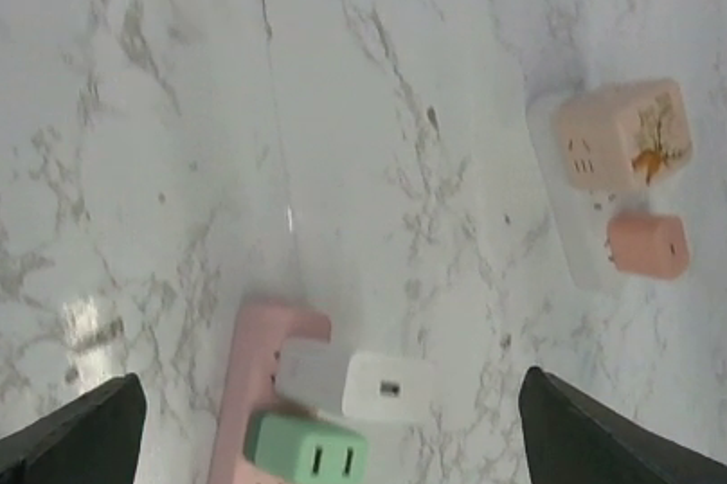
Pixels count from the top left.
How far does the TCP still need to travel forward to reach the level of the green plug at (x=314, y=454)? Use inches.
Around 2.7 inches
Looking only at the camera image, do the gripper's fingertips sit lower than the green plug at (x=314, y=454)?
No
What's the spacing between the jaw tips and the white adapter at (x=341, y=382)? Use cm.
Around 16.1 centimetres
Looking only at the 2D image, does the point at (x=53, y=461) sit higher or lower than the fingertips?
Lower
